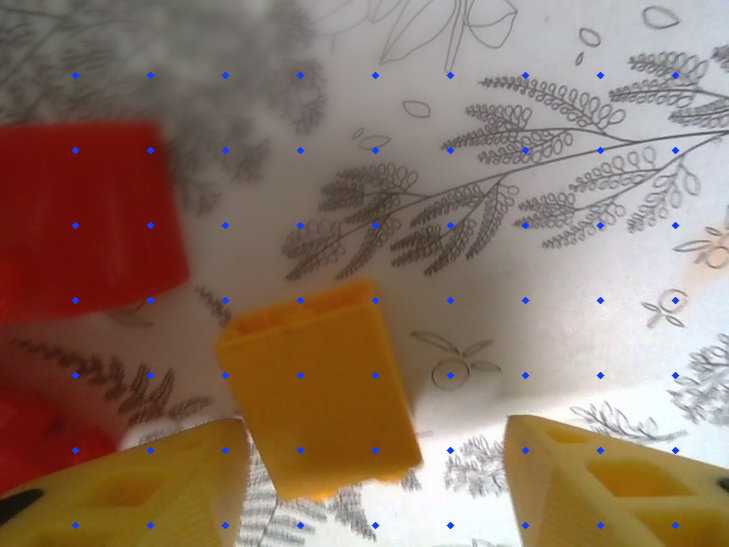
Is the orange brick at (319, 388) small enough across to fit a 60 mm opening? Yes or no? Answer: yes
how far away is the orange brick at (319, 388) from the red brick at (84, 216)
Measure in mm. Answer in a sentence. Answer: The Euclidean distance from the red brick at (84, 216) to the orange brick at (319, 388) measures 51 mm.
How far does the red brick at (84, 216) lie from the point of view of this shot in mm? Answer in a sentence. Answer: The camera depth at the red brick at (84, 216) is 75 mm.
